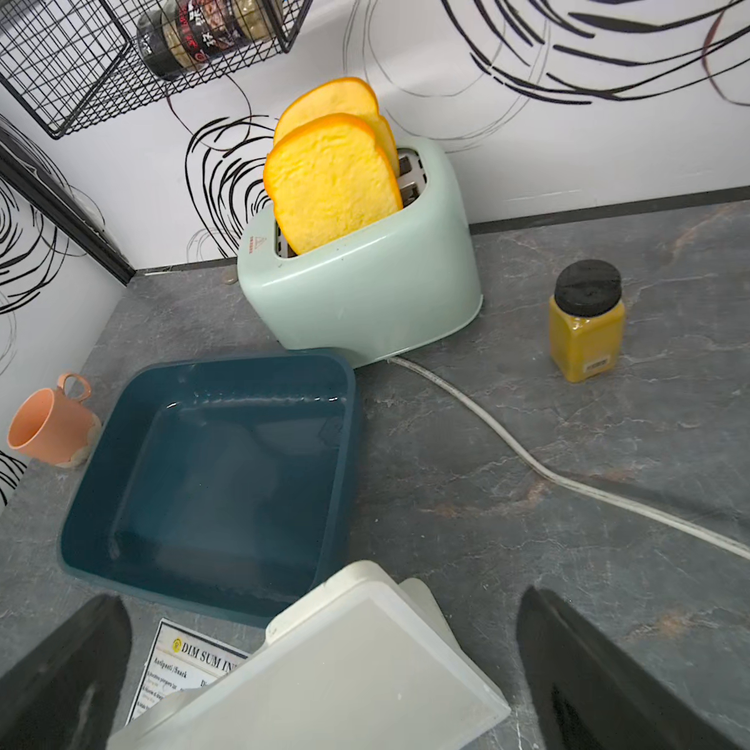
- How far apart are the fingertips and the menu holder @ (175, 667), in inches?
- Around 16.9 in.
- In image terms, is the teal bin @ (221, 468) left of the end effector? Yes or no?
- Yes.
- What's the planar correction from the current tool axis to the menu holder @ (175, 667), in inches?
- 6.0 in left; 13.8 in down.
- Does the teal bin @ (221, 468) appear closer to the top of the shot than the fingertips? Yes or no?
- Yes.
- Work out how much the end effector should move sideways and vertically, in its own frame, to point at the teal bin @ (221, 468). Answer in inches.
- 5.0 in left; 9.4 in down.
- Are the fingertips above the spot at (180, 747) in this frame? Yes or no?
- Yes.
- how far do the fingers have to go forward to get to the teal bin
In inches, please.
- Around 13.7 in.
